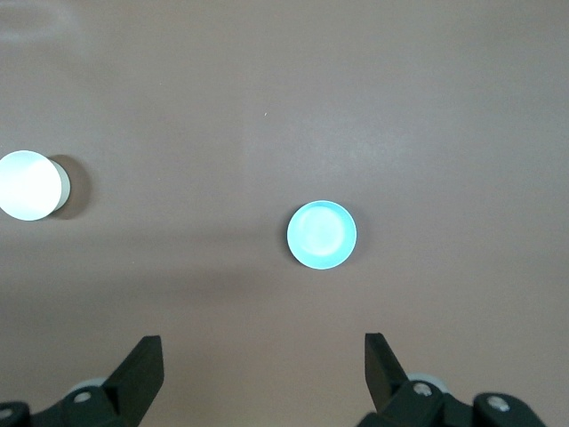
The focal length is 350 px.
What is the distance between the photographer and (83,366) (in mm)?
669

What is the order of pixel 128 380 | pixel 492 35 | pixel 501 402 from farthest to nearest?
pixel 492 35 → pixel 128 380 → pixel 501 402

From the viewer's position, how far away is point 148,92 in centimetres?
61.7

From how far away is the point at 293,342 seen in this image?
662 mm

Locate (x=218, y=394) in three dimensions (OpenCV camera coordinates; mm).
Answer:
(-135, 354, 674)

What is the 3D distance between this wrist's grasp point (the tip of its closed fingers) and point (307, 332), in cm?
52.5

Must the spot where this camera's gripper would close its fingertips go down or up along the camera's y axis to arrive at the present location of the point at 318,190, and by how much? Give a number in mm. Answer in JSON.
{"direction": "up", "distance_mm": 104}

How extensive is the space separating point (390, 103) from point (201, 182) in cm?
37.2

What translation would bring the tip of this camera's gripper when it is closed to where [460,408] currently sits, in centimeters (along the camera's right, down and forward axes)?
(6.3, -0.2, -6.2)

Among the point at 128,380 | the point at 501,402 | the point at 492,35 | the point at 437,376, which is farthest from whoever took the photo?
the point at 437,376

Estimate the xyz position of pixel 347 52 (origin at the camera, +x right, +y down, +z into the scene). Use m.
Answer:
(0.107, -0.287, 0.607)

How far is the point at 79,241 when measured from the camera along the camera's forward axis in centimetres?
64.6

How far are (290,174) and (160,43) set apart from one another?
0.329m

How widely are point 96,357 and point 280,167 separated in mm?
515

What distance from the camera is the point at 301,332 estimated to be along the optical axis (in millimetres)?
659

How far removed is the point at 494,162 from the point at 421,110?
0.165m

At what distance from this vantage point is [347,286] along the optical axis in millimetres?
650

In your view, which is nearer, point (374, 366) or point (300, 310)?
point (374, 366)

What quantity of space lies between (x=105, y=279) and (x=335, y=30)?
62.5 centimetres

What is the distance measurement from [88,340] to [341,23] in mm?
759

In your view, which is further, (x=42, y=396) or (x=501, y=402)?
(x=42, y=396)

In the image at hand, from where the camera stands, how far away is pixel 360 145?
0.623 metres

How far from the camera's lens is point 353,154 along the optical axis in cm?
62.5

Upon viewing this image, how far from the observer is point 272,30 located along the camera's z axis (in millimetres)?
605

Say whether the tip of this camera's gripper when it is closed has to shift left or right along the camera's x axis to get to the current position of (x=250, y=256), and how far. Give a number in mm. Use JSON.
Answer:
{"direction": "left", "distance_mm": 57}

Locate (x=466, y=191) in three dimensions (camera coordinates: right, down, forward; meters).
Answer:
(0.331, -0.043, 0.630)

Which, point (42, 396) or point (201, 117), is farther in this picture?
point (42, 396)
